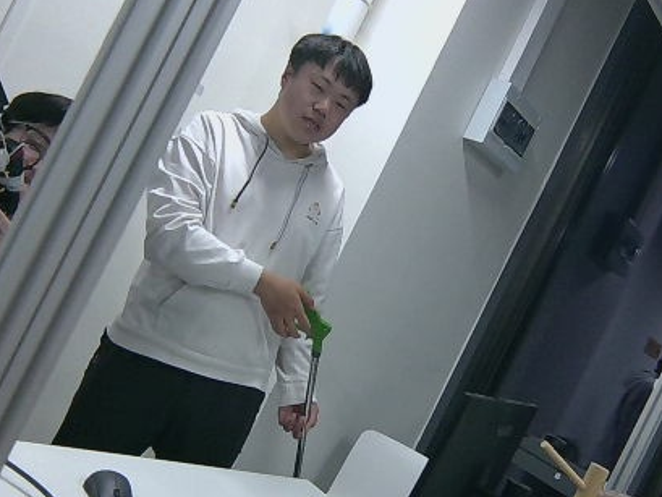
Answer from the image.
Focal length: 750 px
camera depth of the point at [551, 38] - 9 feet
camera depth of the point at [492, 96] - 9 feet
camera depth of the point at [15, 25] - 6 feet
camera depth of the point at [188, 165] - 5 feet
